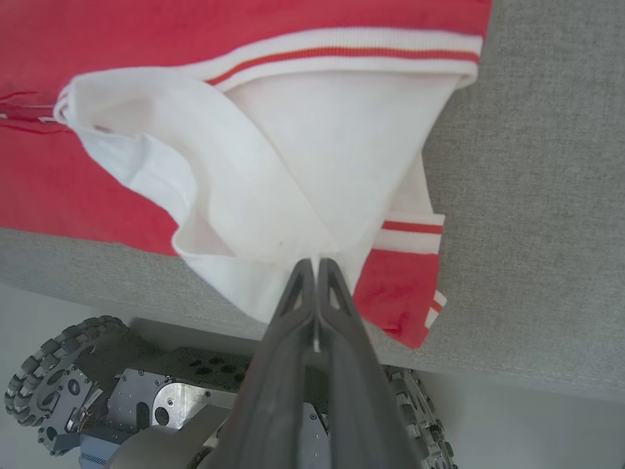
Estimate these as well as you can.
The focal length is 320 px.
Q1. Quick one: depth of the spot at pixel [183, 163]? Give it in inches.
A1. Somewhere near 5 in.

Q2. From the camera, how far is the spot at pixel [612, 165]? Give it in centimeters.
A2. The camera is 12 cm from the spot at pixel [612, 165].

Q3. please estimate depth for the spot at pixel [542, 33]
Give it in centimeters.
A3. It's 12 cm away.

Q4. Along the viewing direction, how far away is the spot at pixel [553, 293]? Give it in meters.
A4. Around 0.13 m.

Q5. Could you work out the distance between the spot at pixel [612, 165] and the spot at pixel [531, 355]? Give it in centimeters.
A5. About 9 cm.

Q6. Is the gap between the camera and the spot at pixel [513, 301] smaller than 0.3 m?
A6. yep

